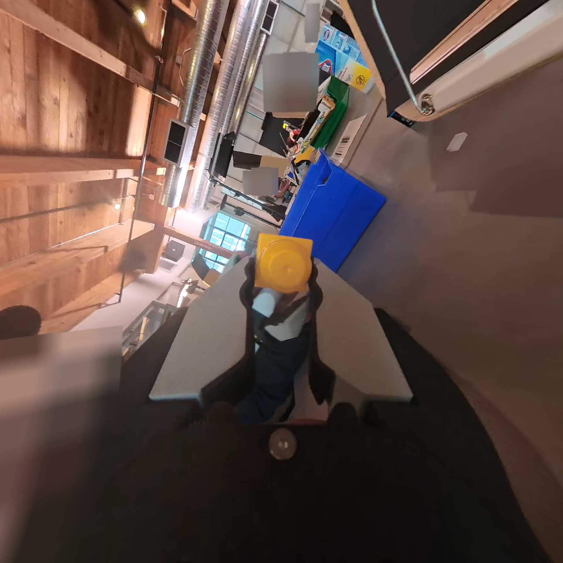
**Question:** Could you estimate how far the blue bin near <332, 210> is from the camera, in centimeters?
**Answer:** 34.7cm

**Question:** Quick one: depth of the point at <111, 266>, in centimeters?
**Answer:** 473.1cm

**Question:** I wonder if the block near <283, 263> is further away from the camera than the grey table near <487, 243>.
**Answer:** No

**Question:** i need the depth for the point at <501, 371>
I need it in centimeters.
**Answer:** 13.5cm

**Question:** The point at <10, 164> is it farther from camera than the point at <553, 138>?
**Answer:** Yes

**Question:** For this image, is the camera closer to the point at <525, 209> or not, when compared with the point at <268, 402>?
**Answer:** Yes

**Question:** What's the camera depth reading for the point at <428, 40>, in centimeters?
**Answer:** 13.3cm

